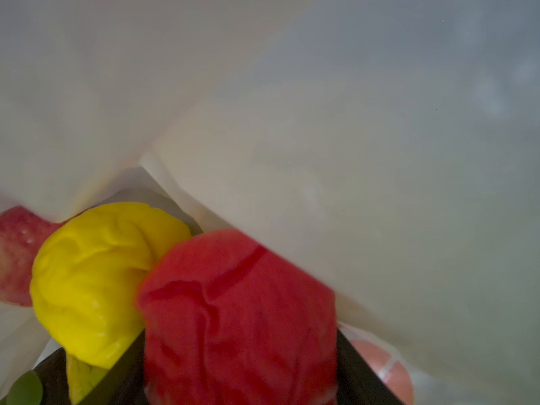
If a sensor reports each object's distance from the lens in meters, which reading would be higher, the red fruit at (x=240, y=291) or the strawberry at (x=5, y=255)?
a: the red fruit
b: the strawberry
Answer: b
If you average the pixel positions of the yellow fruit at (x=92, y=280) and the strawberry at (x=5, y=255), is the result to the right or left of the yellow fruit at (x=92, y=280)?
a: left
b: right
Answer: a
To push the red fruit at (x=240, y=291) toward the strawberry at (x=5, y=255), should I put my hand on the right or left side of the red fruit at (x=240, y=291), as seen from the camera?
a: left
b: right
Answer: b
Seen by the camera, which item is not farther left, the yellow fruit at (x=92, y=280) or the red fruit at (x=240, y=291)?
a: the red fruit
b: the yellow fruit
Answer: a
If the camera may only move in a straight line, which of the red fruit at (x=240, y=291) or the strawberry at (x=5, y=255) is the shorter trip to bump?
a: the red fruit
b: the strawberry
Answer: a
